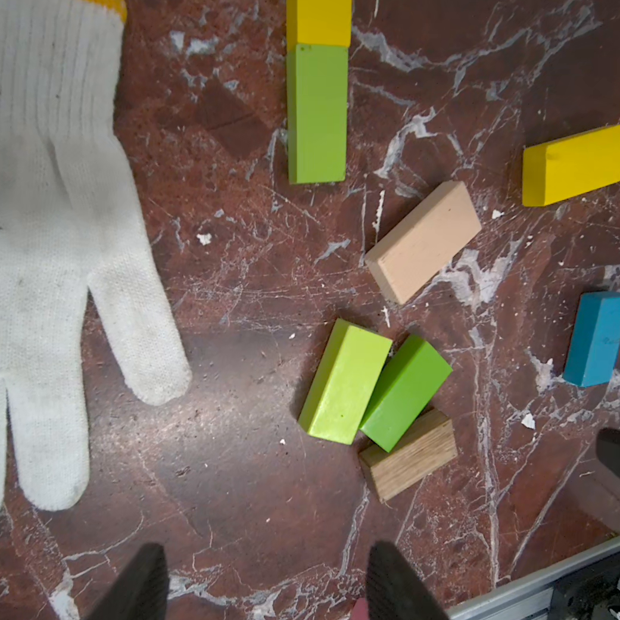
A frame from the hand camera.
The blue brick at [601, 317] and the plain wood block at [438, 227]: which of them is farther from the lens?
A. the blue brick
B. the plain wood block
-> A. the blue brick
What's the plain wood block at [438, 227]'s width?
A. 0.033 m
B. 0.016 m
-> A. 0.033 m
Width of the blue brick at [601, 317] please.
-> 0.032 m.
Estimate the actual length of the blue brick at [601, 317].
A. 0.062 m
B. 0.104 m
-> A. 0.062 m
